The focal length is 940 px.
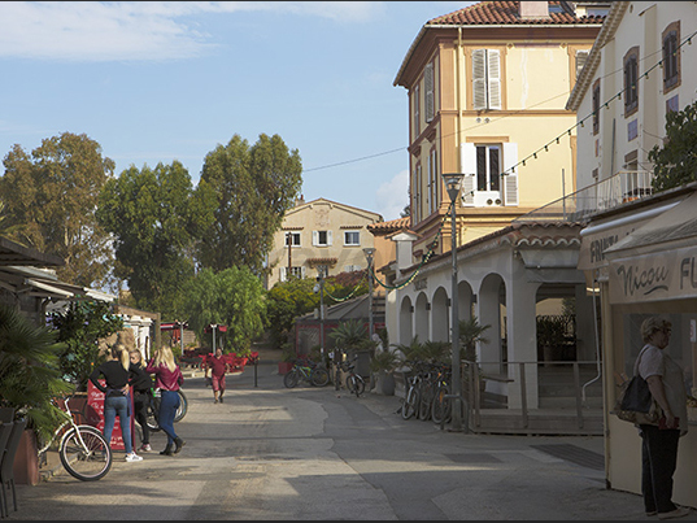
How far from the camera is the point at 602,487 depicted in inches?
392

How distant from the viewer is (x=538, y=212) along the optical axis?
22.6 m

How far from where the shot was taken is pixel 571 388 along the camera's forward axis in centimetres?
1685

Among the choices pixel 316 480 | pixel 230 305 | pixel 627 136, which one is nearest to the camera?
pixel 316 480

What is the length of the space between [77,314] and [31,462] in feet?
18.1

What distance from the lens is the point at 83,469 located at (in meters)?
11.2

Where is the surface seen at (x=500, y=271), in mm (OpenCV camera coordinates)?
(3200, 219, 19886)

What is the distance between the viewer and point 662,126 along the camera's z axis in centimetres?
2474

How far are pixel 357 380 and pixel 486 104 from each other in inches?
468

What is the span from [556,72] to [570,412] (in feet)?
71.4

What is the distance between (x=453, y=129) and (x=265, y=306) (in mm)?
29040

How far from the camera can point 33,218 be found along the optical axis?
5568cm

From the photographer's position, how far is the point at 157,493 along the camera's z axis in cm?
999

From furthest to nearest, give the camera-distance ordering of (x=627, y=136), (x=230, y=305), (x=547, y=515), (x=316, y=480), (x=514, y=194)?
(x=230, y=305) > (x=514, y=194) > (x=627, y=136) > (x=316, y=480) > (x=547, y=515)

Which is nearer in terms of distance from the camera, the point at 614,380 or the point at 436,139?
the point at 614,380

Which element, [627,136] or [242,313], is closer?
[627,136]

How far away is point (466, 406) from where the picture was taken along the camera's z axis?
1747 centimetres

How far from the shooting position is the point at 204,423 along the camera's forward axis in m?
20.5

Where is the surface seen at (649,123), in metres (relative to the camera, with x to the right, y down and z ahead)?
(8.08, -3.69, 25.32)

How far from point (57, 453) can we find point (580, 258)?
7.62 m

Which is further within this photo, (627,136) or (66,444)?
(627,136)

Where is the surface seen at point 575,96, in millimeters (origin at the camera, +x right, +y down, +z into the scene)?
(8114, -5888, 33708)

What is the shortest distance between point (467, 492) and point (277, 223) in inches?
2162
